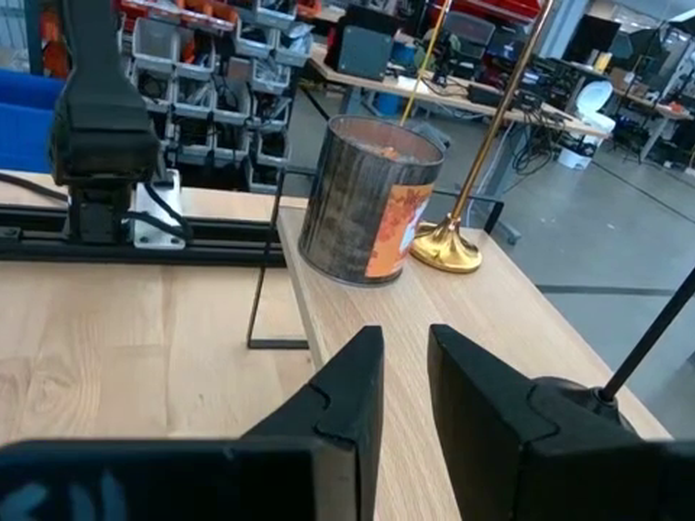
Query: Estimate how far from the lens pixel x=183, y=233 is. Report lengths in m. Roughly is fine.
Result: 0.50
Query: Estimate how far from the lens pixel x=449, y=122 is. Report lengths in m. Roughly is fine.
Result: 4.61
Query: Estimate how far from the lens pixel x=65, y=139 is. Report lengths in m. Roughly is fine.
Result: 0.40
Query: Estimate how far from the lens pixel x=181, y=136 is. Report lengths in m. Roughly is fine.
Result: 2.00
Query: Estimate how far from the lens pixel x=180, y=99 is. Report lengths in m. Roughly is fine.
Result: 1.91
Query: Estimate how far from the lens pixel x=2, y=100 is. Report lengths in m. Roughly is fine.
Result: 1.88
